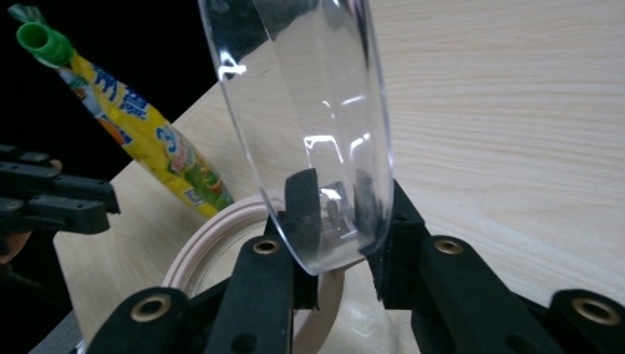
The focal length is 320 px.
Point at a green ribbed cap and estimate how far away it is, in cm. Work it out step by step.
Location: (42, 40)
Opposite edges: (36, 58), (52, 29)
Size in pixels = sqrt((52 - 36)**2 + (58 - 29)**2) = 33 px
Actual size ~ 1.9 cm
Depth = focal length * actual size / size in pixels = 320 * 1.9 / 33 = 18.4 cm
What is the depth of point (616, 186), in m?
0.172
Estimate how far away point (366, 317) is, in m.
0.183
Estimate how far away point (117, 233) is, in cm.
37.7
